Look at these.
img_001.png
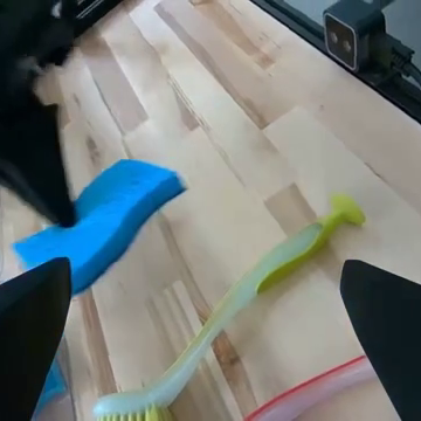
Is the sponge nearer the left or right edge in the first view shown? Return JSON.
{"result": "left"}
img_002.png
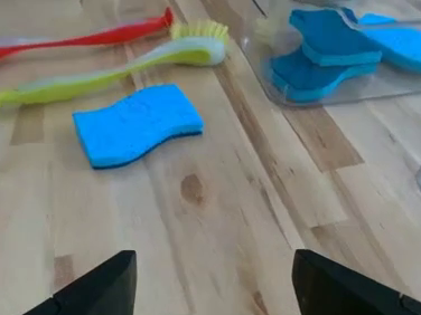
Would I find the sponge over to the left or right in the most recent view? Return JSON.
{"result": "left"}
